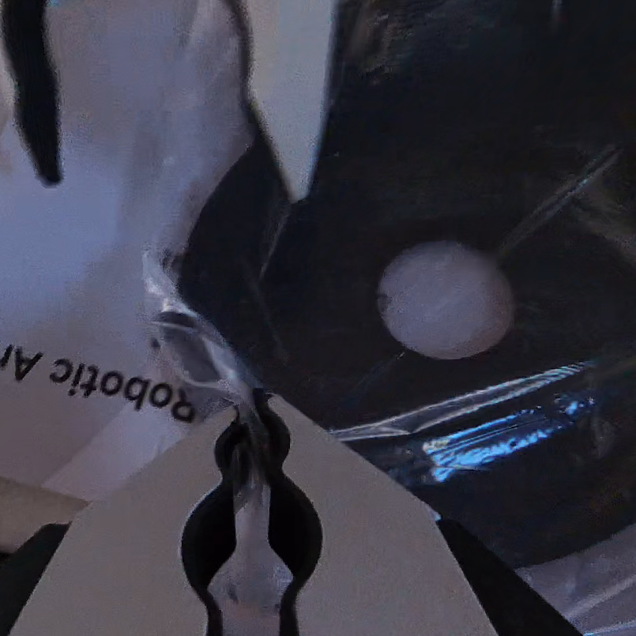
The point at (441, 377) is how far from the camera? 19.1cm
I want to know how far the point at (445, 26) is from the point at (520, 177). 6.3cm
what's the real distance the point at (441, 377) to the point at (43, 481) 12.2cm
Camera-to-point at (118, 149) range? 22.9cm
How far is the point at (122, 594) from me, looking through this camera? 7.4cm
Tell me the distance from the viewpoint to the point at (520, 177). 22.2cm
Depth difference? the point at (445, 26) vs. the point at (43, 481). 7.2cm
How far does the point at (558, 177) lie from the point of view of this shot? 22.1cm
